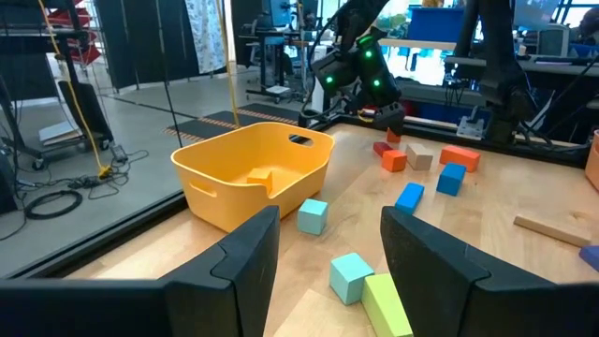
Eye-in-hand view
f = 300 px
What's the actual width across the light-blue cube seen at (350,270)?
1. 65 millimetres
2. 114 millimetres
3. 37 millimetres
3.
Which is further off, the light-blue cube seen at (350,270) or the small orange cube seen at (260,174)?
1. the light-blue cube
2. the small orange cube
2.
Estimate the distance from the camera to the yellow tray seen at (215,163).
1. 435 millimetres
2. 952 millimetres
1.
